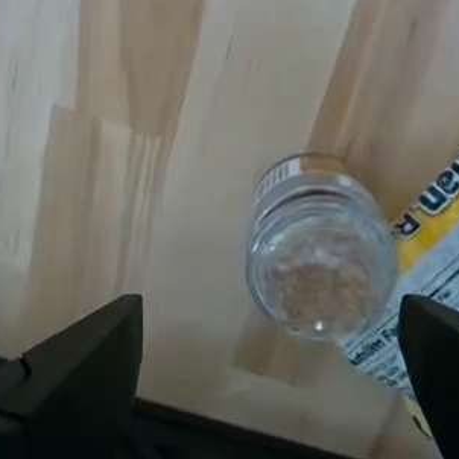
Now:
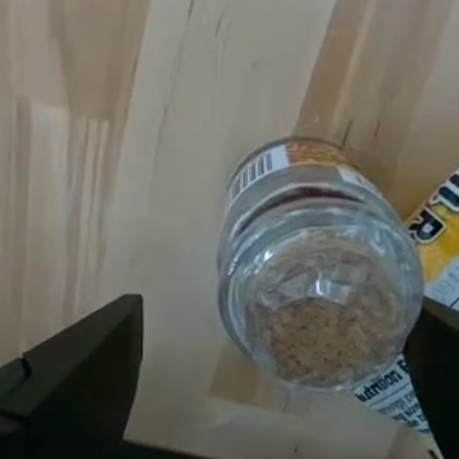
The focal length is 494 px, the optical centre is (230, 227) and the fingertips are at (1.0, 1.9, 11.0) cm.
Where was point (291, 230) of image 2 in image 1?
[299, 217]
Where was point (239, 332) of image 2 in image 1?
[260, 293]
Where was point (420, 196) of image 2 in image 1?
[404, 202]
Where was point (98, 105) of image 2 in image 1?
[153, 125]
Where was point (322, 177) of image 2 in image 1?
[325, 181]
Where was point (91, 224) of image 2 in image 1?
[142, 217]
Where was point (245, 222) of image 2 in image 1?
[266, 213]
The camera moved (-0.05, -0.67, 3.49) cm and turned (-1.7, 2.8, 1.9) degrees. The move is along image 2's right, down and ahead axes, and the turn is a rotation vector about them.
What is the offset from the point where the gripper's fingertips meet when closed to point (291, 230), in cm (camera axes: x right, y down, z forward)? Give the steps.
Match in image 1: (299, 217)
Lens distortion: small
Corrected for the turn = (299, 217) rotated by (1.7, -2.8, -1.9) degrees = (274, 201)
Shift in y = 201 - 230 = -29 px
Pixels from centre = 201 - 227 = -26 px
Depth = (focal length * move down - pixels from centre * move ahead) / shift = (494 * (-0.67) - (-26) * 3.49) / (-29) = (-330.98 - (-90.74)) / (-29) = -240.24 / (-29) = 8.3 cm
Right of the camera = (x - centre x) * depth / focal length = (291 - 230) * 8.3 / 494 = 1.0 cm
Down from the camera = (y - centre y) * depth / focal length = (230 - 227) * 8.3 / 494 = 0.1 cm
Offset = (right, down, depth) - fingertips = (1.0, 0.1, 8.3) - (1.0, 1.9, 11.0) = (0.0, -1.8, -2.7) cm
Would the fingertips close on that exact spot? no
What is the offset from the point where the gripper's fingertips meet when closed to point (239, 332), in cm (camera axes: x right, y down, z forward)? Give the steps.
Match in image 1: (260, 293)
Lens distortion: small
Corrected for the turn = (260, 293) rotated by (1.7, -2.8, -1.9) degrees = (238, 277)
Shift in y = 277 - 332 = -55 px
Pixels from centre = 277 - 227 = 50 px
Depth = (focal length * move down - pixels from centre * move ahead) / shift = (494 * (-0.67) - 50 * 3.49) / (-55) = (-330.98 - 174.5) / (-55) = -505.48 / (-55) = 9.2 cm
Right of the camera = (x - centre x) * depth / focal length = (239 - 230) * 9.2 / 494 = 0.2 cm
Down from the camera = (y - centre y) * depth / focal length = (332 - 227) * 9.2 / 494 = 2.0 cm
Offset = (right, down, depth) - fingertips = (0.2, 2.0, 9.2) - (1.0, 1.9, 11.0) = (-0.8, 0.1, -1.8) cm
Would the fingertips close on that exact spot? yes
